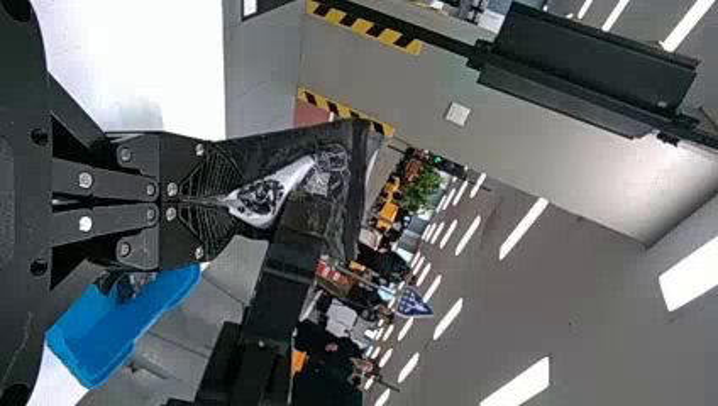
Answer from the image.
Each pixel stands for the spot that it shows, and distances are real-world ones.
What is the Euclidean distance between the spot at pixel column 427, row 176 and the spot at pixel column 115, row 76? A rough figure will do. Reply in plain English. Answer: Straight line: 8.8 m.
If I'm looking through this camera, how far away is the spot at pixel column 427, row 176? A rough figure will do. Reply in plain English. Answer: Close to 9.0 m.
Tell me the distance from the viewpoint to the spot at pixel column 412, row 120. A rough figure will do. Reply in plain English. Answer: Looks like 2.5 m.
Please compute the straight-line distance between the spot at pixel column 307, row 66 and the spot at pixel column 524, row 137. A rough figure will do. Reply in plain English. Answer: Around 1.5 m, point to point.
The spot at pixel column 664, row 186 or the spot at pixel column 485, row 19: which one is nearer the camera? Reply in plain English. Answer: Pretty sure it's the spot at pixel column 664, row 186.
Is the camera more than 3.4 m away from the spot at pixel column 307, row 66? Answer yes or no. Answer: no
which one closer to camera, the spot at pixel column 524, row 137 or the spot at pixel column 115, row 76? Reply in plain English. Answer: Closer: the spot at pixel column 115, row 76
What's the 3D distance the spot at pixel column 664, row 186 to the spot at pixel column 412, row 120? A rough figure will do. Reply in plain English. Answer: Roughly 1.6 m in a straight line.
